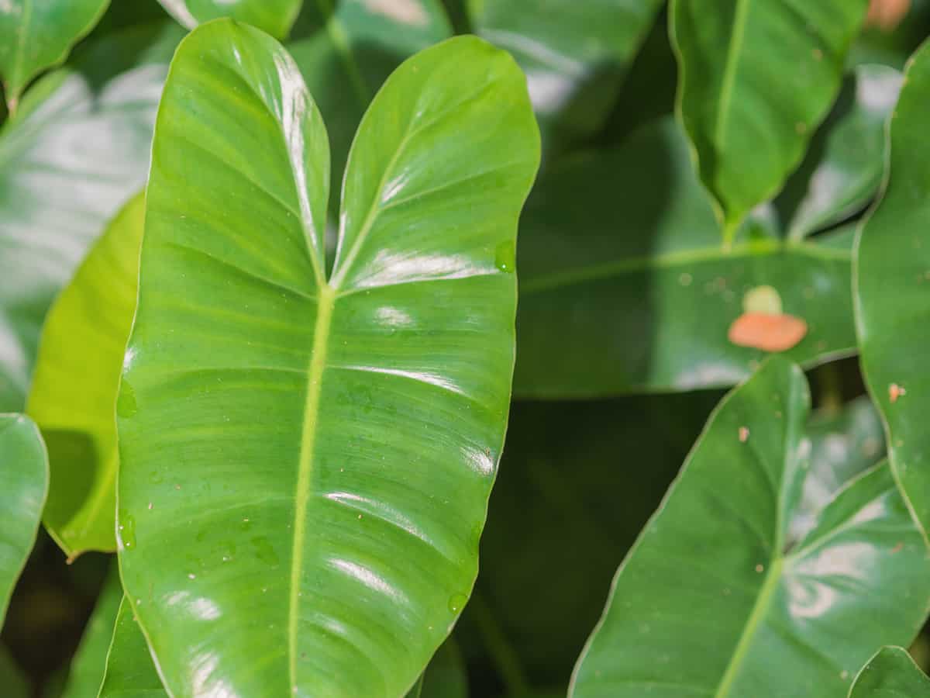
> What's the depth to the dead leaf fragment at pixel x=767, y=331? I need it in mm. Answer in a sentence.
The estimated depth of the dead leaf fragment at pixel x=767, y=331 from the camera is 781 millimeters.
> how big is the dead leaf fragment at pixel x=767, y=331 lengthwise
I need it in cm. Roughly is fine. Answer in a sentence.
The longest visible dimension of the dead leaf fragment at pixel x=767, y=331 is 4 centimeters.
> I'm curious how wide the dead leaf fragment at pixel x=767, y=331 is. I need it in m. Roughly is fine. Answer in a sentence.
A gripper closing on the dead leaf fragment at pixel x=767, y=331 needs an opening of about 0.02 meters.
